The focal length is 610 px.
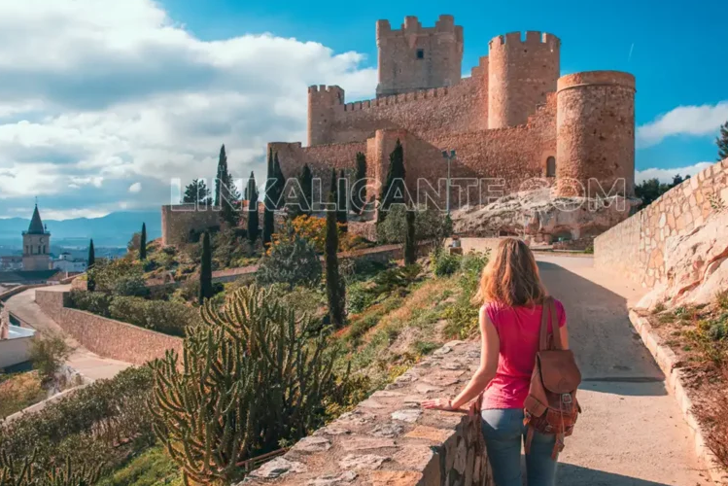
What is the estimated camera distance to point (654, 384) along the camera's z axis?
5505 mm

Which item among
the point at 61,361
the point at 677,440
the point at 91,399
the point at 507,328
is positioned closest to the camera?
the point at 507,328

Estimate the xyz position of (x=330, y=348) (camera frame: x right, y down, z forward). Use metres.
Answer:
(-0.69, 2.21, 12.70)

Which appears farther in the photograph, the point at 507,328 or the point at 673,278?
the point at 673,278

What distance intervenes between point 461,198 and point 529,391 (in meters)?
29.4

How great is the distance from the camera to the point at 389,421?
3.03 m

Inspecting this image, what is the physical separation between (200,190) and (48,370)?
1133 inches

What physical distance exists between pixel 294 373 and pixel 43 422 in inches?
472

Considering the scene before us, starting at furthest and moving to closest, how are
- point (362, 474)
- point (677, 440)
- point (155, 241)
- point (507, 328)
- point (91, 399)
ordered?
point (155, 241)
point (91, 399)
point (677, 440)
point (507, 328)
point (362, 474)

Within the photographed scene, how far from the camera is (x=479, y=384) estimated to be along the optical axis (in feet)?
9.70

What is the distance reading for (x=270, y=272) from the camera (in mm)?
24768

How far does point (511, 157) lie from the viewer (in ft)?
96.9

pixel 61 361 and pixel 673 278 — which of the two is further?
pixel 61 361

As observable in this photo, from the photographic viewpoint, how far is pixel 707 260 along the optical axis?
18.7ft

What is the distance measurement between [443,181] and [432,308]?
73.5 ft

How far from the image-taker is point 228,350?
505cm

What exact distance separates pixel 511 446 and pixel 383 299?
13810 mm

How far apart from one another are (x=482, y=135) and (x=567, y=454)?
2798 cm

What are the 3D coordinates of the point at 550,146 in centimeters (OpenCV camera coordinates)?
(862, -447, 2797)

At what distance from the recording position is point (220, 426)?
479 cm

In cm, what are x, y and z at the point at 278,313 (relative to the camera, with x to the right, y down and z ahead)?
(-82, 67, 580)

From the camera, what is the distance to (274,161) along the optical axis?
3886 cm

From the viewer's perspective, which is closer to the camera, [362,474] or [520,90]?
[362,474]
